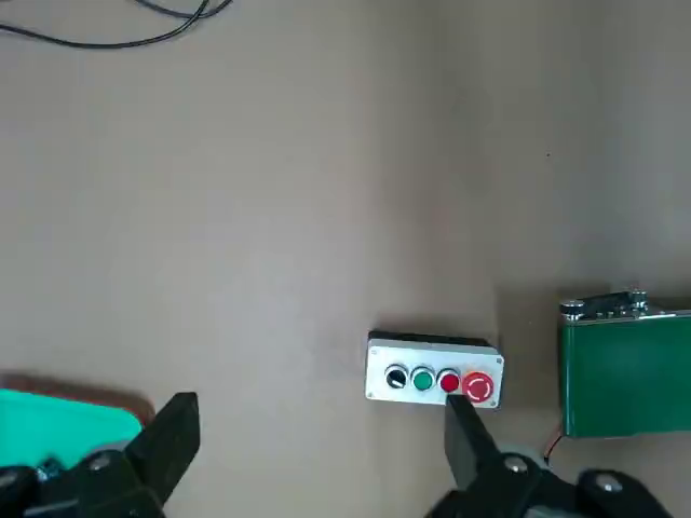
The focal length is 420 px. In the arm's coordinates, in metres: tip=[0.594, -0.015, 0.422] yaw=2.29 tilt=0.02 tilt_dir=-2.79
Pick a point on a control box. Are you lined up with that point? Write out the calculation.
Control box: pixel (435, 375)
Where the gripper would land: (344, 268)
Error right in the picture ≈ 0.114 m
Error up in the picture ≈ -0.128 m
Picture right, in the arm's axes = (cos(yaw), sin(yaw)) = (cos(2.29), sin(2.29)) = (-0.659, 0.752)
Picture up, in the arm's axes = (-sin(yaw), cos(yaw)) = (-0.752, -0.659)
Move = error right · picture right + error up · picture up = 0.114 · (-0.659, 0.752) + (-0.128) · (-0.752, -0.659) = (0.021, 0.170) m
New position = tip + move = (0.594, -0.015) + (0.021, 0.170) = (0.615, 0.155) m
Distance to move = √(0.021² + 0.170²) = 0.171 m
Lined up (within 0.02 m)? 0.171 ≥ 0.02, so no
